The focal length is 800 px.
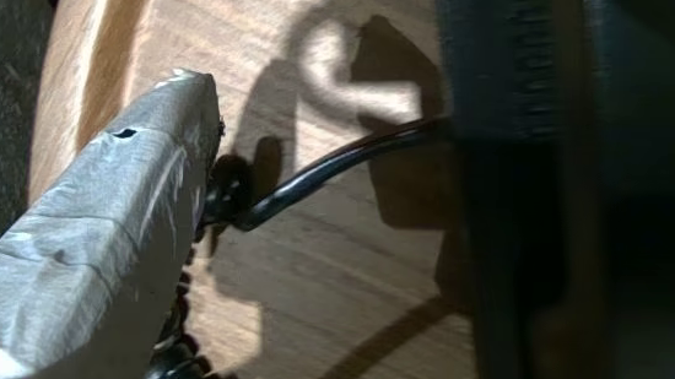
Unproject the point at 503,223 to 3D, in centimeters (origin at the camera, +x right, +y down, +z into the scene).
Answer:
(3.2, 0.6, 15.0)

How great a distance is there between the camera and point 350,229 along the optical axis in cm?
19.7

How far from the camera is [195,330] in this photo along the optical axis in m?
0.206

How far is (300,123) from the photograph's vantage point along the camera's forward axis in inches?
7.76

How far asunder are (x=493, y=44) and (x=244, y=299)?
0.319 ft

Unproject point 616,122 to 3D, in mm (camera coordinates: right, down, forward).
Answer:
(43, -10, 118)

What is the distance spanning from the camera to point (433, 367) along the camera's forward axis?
0.667 feet

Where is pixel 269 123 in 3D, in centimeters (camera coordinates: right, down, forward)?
(-1.6, -1.6, 19.8)

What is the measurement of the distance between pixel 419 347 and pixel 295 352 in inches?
1.22

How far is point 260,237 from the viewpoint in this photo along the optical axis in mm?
200

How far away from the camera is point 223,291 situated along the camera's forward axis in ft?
0.667

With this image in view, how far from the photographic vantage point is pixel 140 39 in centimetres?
20.1

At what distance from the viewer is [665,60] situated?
0.116m

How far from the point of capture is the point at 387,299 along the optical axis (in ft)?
0.657
